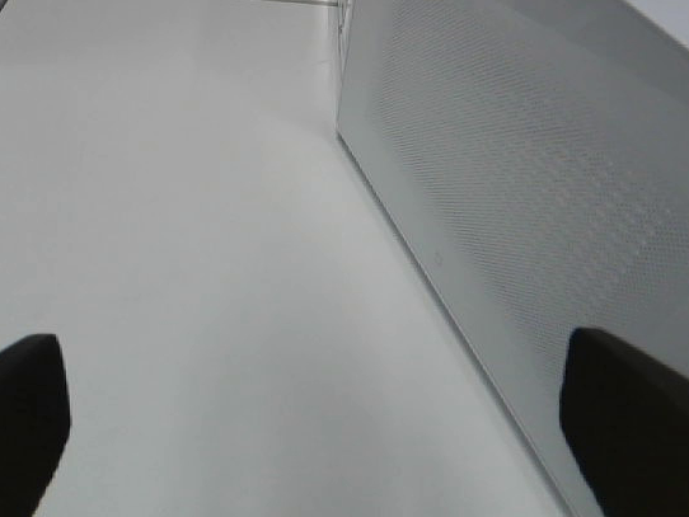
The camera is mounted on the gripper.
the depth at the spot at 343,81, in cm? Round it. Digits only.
50
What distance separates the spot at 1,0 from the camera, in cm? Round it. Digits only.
62
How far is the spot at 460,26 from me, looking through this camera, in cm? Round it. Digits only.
34
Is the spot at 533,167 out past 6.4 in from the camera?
yes
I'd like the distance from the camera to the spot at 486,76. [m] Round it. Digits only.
0.33
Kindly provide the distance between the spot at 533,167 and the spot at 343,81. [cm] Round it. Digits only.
23
